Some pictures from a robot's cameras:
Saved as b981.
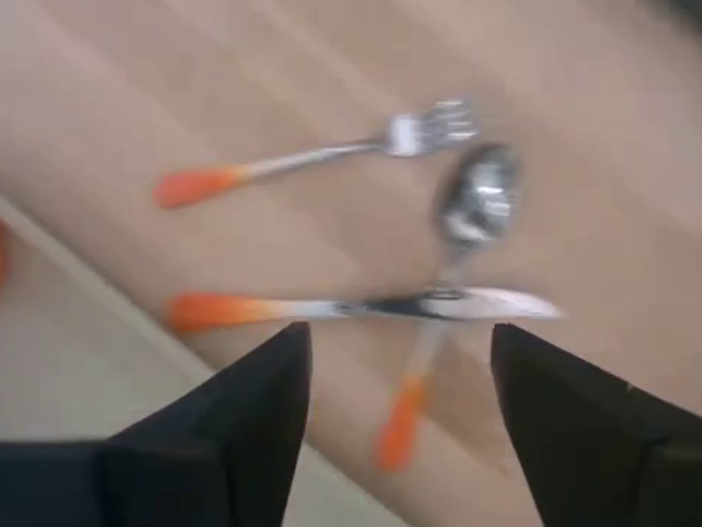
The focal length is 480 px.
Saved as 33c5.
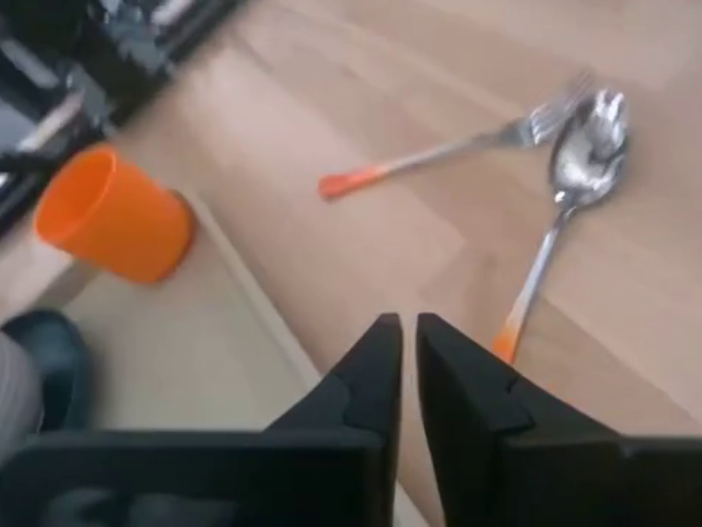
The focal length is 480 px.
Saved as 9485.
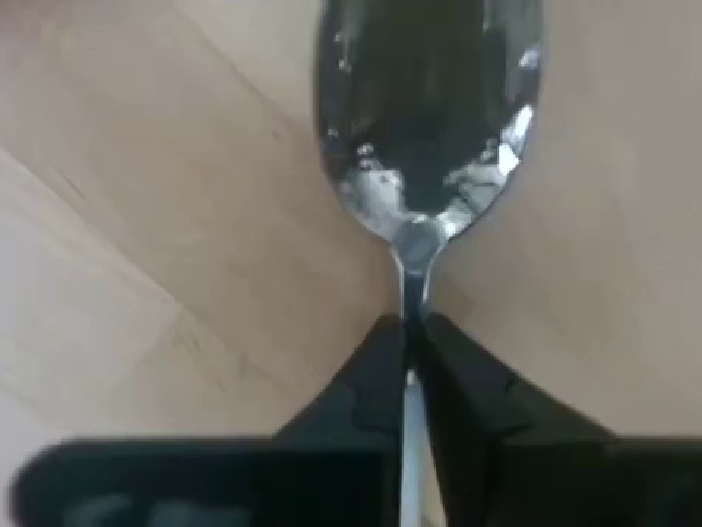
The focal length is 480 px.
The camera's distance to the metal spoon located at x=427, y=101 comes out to 8.7 cm.
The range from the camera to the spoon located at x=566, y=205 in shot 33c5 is 26.8 cm.
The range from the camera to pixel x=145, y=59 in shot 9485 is 9.3 cm.
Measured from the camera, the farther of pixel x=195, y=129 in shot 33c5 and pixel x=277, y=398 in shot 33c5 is pixel x=195, y=129 in shot 33c5.
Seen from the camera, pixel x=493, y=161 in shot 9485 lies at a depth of 8.9 cm.
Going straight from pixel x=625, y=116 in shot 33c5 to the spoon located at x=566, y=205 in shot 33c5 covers 6.7 cm.
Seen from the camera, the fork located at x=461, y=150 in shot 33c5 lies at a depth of 33.0 cm.
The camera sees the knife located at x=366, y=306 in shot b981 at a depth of 28.5 cm.
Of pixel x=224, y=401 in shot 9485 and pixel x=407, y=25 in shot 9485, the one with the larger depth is pixel x=224, y=401 in shot 9485.
